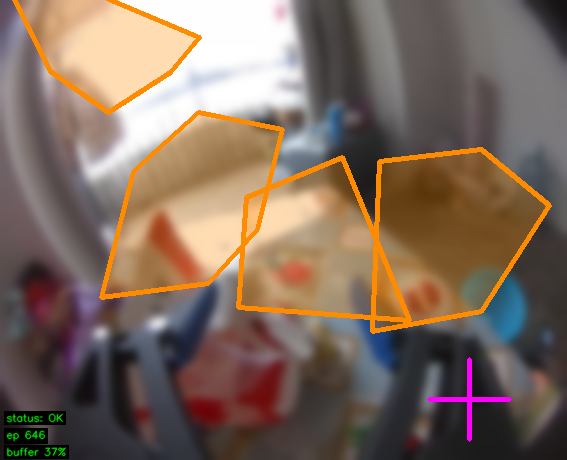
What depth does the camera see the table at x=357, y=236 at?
roughly 0.37m
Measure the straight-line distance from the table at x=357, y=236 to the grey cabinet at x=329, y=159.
roughly 0.69m
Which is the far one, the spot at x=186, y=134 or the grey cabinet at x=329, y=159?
the spot at x=186, y=134
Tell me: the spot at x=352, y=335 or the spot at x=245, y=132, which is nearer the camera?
the spot at x=352, y=335
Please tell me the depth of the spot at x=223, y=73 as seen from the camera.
roughly 1.73m
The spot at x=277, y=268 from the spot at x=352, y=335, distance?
roughly 0.17m
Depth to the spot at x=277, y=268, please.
roughly 0.35m
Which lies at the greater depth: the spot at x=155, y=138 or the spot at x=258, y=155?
the spot at x=258, y=155
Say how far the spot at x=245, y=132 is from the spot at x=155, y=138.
roughly 0.98m
